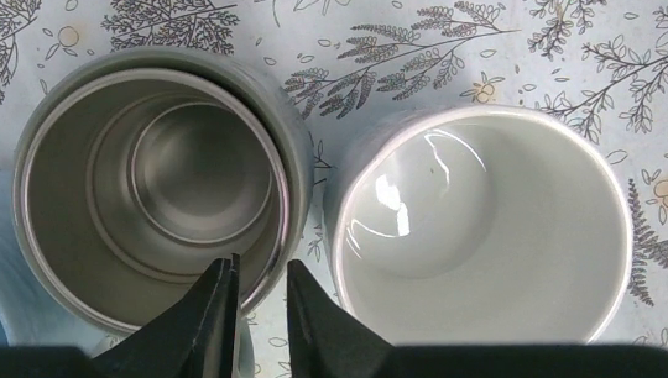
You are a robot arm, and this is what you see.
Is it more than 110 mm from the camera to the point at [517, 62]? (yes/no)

Yes.

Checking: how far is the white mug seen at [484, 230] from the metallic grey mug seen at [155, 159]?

149 mm.

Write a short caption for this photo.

Two empty cups from above

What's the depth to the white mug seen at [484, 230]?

250 mm.

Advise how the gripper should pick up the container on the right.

Grip the rim gently

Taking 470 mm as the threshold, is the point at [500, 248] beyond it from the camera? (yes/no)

No.

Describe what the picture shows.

A dark gripper is poised over an empty metal-lined cup and an empty white cup, side by side on a pale surface with a botanical print.

